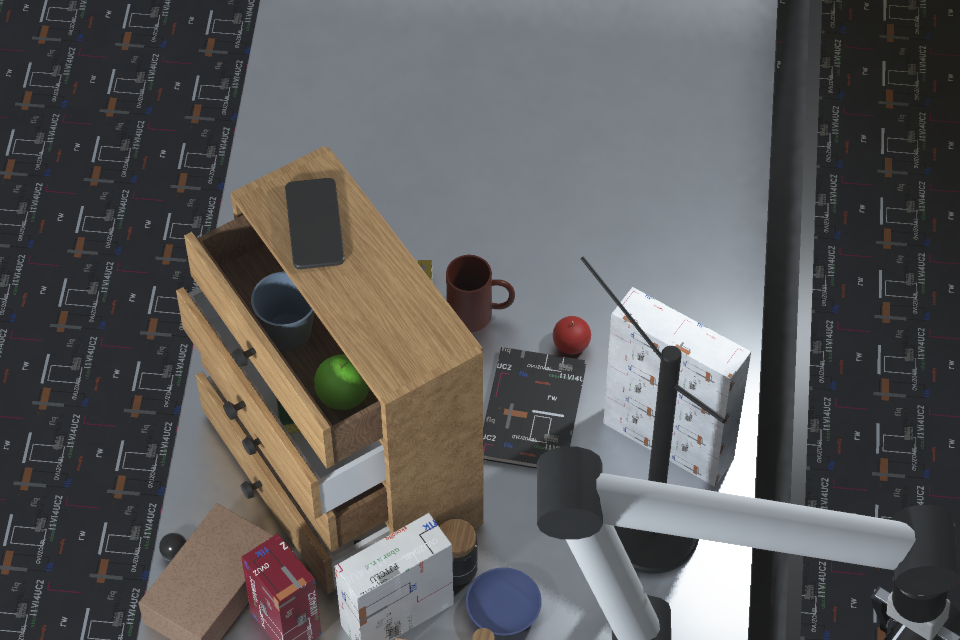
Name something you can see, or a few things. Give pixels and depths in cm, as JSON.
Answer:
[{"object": "phone", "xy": [314, 223], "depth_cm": 351.4}, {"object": "book", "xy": [531, 406], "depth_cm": 389.9}]

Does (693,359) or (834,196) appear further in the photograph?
(834,196)

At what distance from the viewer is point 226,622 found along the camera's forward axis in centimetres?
368.7

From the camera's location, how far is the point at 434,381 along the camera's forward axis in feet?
11.12

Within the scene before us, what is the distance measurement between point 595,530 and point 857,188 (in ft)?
7.31

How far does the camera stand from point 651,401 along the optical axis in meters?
3.76

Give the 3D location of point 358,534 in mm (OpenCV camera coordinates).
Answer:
(-174, 308, 3642)

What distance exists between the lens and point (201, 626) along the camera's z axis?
3.63m

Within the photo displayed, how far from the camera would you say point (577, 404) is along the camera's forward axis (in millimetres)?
3901

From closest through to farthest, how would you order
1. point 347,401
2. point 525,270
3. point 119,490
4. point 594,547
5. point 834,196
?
point 594,547
point 347,401
point 525,270
point 119,490
point 834,196

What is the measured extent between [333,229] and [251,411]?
0.28m

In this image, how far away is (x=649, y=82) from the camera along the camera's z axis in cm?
426.7

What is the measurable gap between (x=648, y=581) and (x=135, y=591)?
51.53 inches

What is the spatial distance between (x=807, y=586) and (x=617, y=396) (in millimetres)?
1051

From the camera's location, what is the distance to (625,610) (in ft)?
10.99

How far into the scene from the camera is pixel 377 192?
13.590ft

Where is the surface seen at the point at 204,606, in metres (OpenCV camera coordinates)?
(-0.397, 0.412, 3.653)

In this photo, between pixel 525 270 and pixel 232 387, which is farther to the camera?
pixel 525 270
